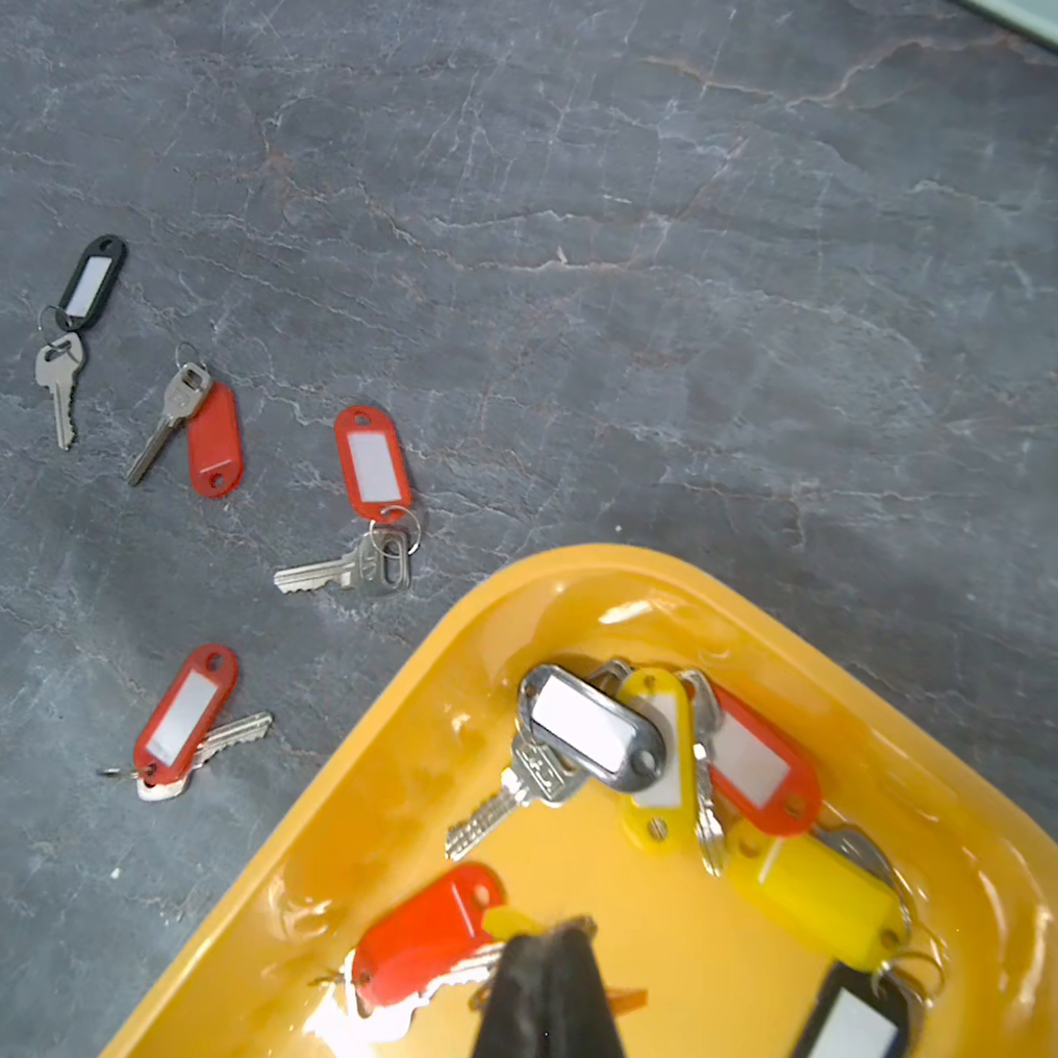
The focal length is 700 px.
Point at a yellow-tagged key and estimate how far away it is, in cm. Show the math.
Pixel: (817, 895)
Edge pixels: (790, 929), (838, 853)
Size in pixels = sqrt((838 - 790)**2 + (929 - 853)**2) = 90 px
Actual size ~ 2.3 cm
Depth = focal length * actual size / size in pixels = 700 * 2.3 / 90 = 17.9 cm
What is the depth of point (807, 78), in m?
0.273
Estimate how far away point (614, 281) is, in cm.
26.6
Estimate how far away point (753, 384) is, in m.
0.242
